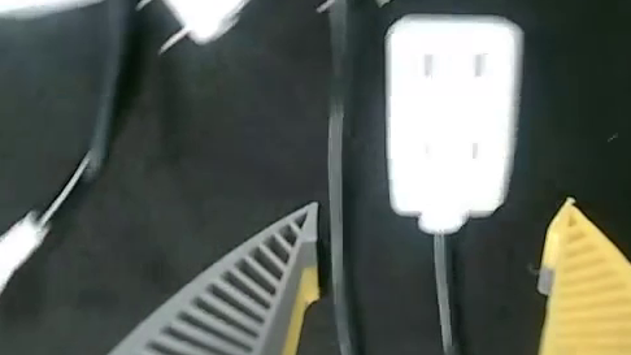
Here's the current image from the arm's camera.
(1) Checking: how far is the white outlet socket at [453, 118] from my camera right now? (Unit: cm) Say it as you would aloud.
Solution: sixteen centimetres
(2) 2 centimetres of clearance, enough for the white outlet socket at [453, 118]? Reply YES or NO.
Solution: NO
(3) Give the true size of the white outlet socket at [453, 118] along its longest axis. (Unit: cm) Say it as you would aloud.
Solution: six centimetres
